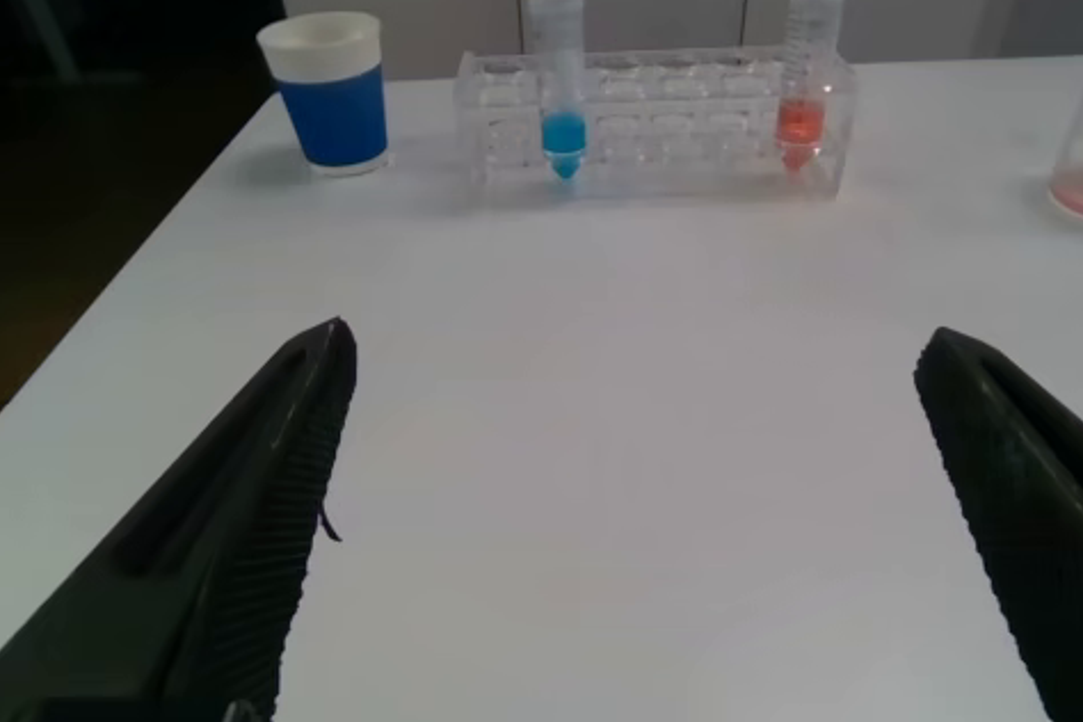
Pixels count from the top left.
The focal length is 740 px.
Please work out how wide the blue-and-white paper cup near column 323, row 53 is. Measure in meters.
About 0.063 meters.
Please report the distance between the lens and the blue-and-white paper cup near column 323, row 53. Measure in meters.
Close to 0.453 meters.
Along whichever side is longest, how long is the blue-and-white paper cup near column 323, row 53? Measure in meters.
0.105 meters or so.
